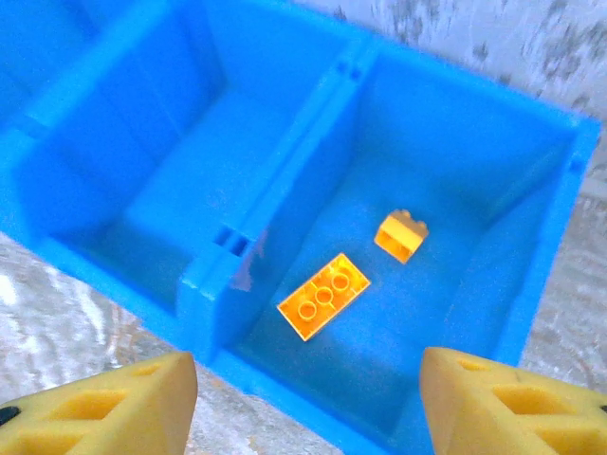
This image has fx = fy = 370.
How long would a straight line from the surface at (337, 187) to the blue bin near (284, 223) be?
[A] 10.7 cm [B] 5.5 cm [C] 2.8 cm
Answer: A
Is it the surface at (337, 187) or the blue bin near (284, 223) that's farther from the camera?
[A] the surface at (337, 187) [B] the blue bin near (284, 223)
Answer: A
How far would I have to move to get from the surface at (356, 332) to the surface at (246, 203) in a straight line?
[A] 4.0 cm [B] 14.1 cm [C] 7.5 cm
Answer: B
